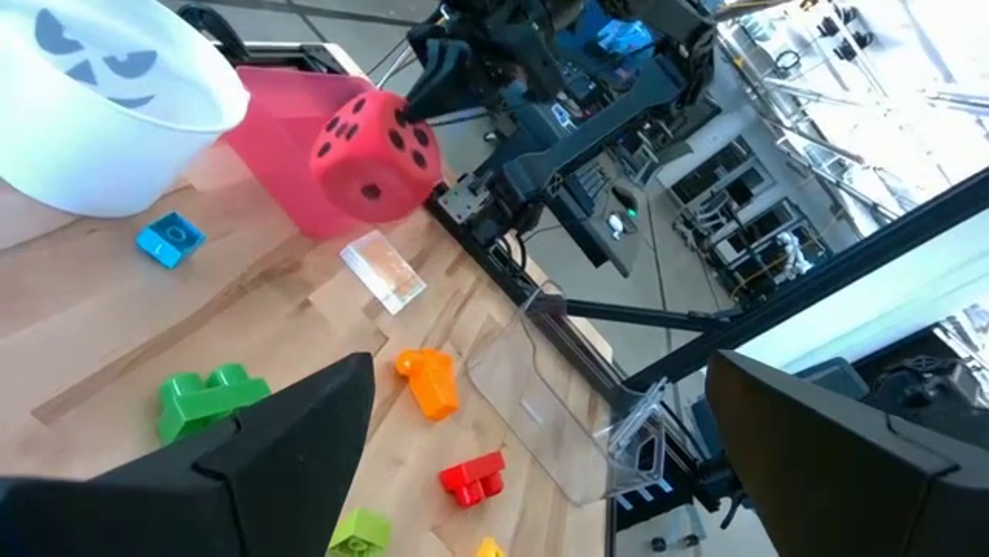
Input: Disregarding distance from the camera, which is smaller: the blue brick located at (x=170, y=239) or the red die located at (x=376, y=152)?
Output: The blue brick.
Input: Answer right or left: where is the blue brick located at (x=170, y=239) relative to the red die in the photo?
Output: Left.
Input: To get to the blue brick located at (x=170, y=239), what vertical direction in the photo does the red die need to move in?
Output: Down.
